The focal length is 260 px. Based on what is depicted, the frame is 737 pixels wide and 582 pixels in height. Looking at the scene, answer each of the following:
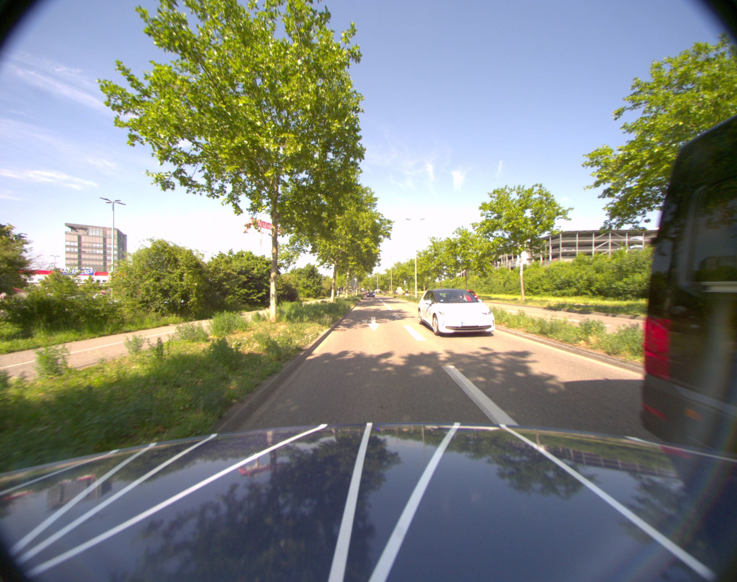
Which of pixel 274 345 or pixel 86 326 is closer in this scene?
pixel 274 345

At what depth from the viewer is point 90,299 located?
1017 centimetres

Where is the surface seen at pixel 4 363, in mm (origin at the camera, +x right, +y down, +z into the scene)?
(-8822, 1691, 6255)

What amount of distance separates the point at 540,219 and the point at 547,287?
1844 centimetres

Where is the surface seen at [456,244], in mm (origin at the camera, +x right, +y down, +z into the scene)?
(12757, -7337, 38325)

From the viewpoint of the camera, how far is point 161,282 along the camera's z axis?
12.7m

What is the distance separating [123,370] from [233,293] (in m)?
14.5

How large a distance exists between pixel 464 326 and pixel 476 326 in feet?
1.14

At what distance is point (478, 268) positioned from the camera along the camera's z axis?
37292 millimetres

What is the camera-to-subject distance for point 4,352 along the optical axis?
6.83 metres

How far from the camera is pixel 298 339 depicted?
7.71 m

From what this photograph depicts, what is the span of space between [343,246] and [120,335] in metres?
14.2

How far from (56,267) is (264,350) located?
873 centimetres

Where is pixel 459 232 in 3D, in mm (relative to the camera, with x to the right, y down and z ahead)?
(13574, -9388, 39463)

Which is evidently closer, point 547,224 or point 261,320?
point 261,320

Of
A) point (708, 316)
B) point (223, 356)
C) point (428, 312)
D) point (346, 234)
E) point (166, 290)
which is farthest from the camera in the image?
point (346, 234)

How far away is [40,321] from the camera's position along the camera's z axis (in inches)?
351

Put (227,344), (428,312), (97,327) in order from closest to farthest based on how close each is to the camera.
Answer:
(227,344) → (428,312) → (97,327)

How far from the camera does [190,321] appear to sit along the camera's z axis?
1352cm

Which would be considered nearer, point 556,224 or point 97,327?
point 97,327

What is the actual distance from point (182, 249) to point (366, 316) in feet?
34.2

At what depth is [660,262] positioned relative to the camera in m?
1.85

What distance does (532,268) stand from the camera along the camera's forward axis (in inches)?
1849
